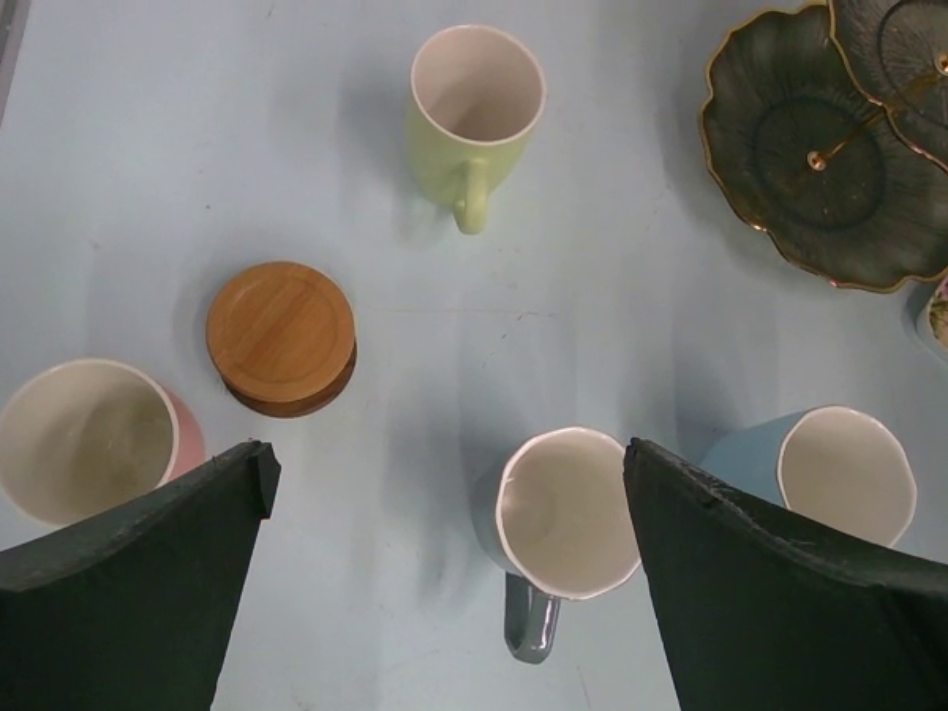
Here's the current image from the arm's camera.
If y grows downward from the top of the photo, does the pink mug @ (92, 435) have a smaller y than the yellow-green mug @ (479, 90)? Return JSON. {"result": "no"}
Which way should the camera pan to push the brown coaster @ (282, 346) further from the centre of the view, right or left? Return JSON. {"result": "right"}
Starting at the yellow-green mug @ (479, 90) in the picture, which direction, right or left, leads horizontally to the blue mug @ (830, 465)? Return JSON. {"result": "right"}
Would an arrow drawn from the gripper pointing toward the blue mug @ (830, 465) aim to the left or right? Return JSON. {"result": "right"}
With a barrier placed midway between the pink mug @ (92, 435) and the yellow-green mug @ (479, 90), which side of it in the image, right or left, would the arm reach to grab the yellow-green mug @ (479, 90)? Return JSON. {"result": "right"}
